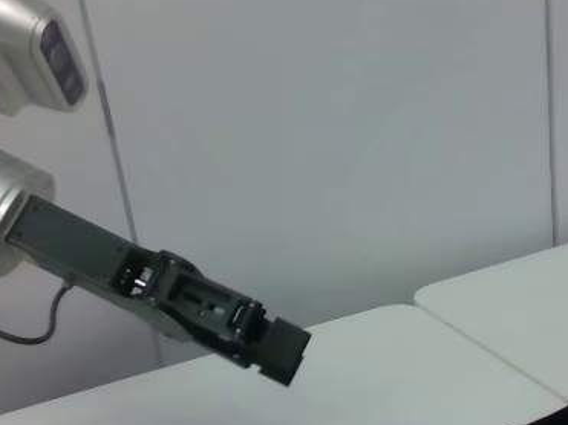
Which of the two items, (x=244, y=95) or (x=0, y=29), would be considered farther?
(x=244, y=95)

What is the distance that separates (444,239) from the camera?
0.857 m

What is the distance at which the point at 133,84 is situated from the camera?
0.744 metres

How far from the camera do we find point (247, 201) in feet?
2.613

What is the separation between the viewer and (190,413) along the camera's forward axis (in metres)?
0.665

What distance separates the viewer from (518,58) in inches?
32.35

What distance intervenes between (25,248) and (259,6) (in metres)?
0.355

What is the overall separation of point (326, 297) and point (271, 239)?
3.14 inches

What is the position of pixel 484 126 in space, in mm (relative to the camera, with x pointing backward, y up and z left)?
(-832, 78, -181)

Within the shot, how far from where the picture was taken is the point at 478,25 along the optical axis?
0.803 meters

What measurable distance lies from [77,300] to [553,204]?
448mm

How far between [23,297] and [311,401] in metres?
0.269

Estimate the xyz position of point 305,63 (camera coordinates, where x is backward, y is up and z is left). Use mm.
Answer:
(-773, 123, -18)

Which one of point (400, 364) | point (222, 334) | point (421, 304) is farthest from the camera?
point (421, 304)

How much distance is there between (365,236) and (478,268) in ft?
0.404

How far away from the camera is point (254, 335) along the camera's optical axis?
1.533ft

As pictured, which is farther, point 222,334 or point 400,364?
point 400,364

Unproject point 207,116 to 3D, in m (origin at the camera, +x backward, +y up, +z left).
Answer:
(-0.766, 0.078, 0.062)

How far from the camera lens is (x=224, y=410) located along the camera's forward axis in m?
0.660

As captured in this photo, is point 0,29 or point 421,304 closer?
point 0,29

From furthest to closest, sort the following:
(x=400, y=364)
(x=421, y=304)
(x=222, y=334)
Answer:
1. (x=421, y=304)
2. (x=400, y=364)
3. (x=222, y=334)

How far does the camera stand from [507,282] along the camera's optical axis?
804mm

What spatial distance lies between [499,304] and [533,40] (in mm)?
240
